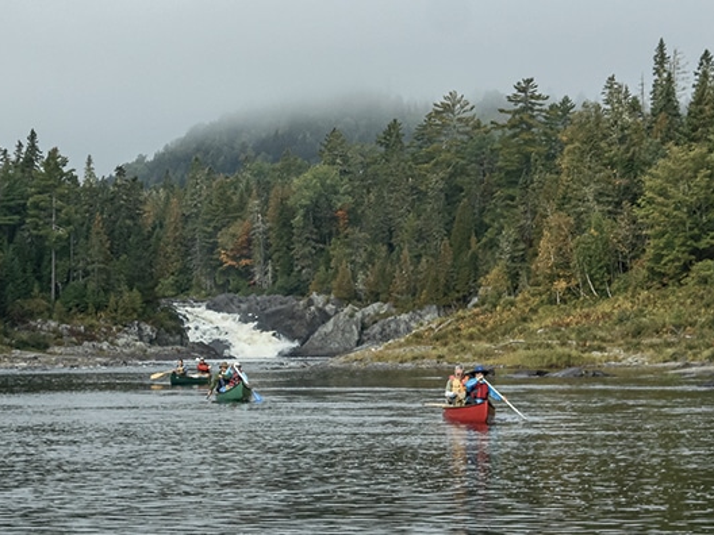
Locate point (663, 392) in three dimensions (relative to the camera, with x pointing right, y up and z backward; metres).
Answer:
(16.97, -6.93, -66.56)

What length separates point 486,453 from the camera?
133ft

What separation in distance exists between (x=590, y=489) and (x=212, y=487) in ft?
32.9

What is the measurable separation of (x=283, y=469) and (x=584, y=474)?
8955mm

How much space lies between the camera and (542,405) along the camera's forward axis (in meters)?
60.0

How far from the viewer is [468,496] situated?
30213mm

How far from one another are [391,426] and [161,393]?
32.6 meters

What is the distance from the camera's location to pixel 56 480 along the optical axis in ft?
112

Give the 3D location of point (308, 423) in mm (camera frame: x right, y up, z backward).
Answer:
(-2109, -6862, -52712)

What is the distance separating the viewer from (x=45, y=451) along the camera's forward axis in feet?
138

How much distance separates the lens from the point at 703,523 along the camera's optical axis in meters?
25.6

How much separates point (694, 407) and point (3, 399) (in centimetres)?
4159

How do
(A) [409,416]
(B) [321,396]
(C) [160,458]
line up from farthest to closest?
(B) [321,396], (A) [409,416], (C) [160,458]

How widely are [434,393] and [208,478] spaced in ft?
127

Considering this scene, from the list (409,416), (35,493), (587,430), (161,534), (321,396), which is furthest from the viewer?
(321,396)

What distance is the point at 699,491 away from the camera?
30.3m

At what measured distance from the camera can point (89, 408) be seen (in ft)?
210

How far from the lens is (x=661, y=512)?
27180 millimetres

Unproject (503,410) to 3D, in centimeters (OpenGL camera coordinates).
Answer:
(703, -683, -5749)

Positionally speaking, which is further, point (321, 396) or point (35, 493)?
point (321, 396)

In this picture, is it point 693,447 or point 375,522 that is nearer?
point 375,522

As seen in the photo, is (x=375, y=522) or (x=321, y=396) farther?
(x=321, y=396)

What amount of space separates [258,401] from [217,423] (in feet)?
47.9
